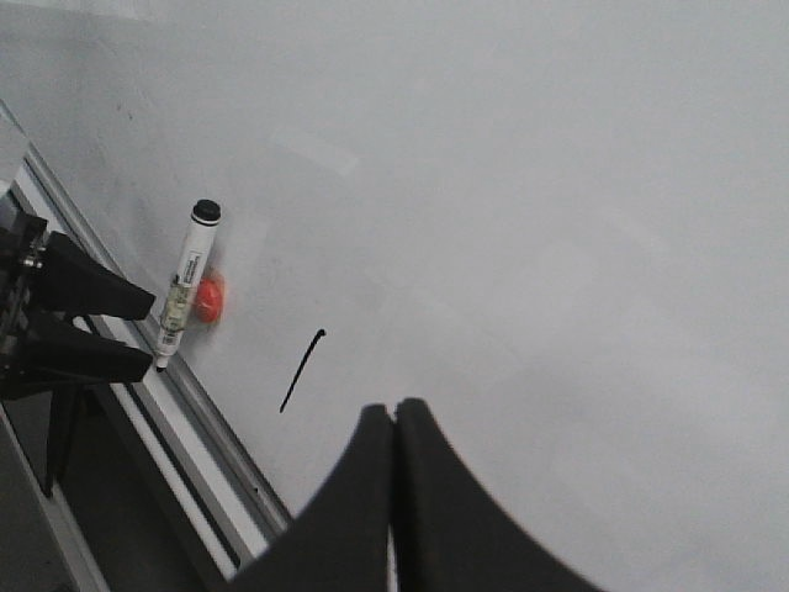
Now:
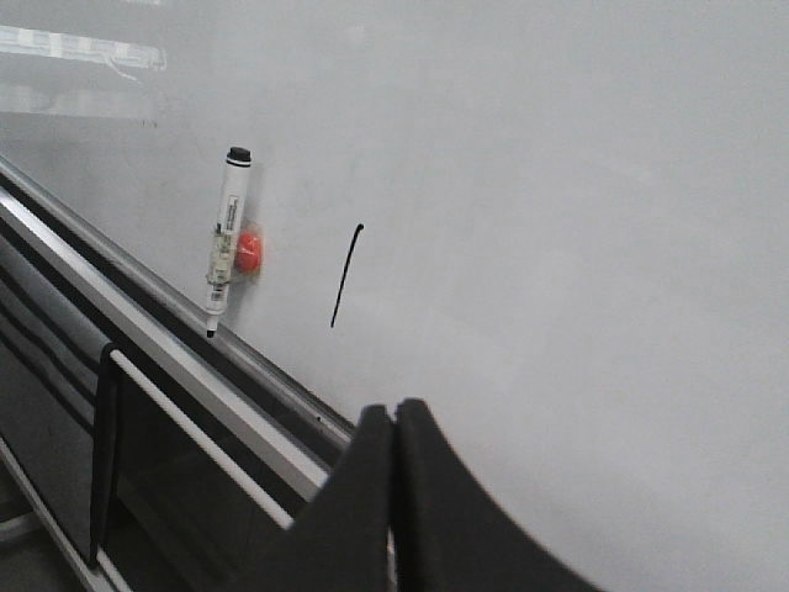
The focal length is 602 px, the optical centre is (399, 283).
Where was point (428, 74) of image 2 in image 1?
[417, 214]
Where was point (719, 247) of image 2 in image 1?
[684, 555]
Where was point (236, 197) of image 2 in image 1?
[198, 254]
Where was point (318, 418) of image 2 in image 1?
[256, 489]
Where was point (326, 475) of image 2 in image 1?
[258, 536]
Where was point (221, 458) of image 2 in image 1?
[164, 469]
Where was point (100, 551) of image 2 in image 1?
[53, 484]
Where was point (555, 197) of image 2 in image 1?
[525, 413]
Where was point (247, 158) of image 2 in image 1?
[215, 216]
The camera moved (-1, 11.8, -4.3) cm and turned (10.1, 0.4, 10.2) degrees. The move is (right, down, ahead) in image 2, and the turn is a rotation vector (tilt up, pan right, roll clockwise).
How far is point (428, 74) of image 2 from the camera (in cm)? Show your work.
In image 1: (417, 214)
Lens distortion: small
Corrected for the turn = (417, 214) rotated by (-10.1, -0.4, -10.2) degrees = (410, 318)
Parallax in y = 318 − 74 = 244 px
Pixels from centre = 318 − 283 = 35 px
Depth = (focal length × move down − pixels from centre × move ahead) / parallax = (602 × 11.8 − 35 × (-4.3)) / 244 = (7103.6 − (-150.5)) / 244 = 7254.1 / 244 = 29.7 cm
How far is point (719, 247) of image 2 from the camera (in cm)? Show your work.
In image 1: (684, 555)
Lens distortion: small
Corrected for the turn = (684, 555) rotated by (-10.1, -0.4, -10.2) degrees = (763, 631)
Parallax in y = 631 − 247 = 384 px
Pixels from centre = 631 − 283 = 348 px
Depth = (focal length × move down − pixels from centre × move ahead) / parallax = (602 × 11.8 − 348 × (-4.3)) / 384 = (7103.6 − (-1496.4)) / 384 = 8600 / 384 = 22.4 cm
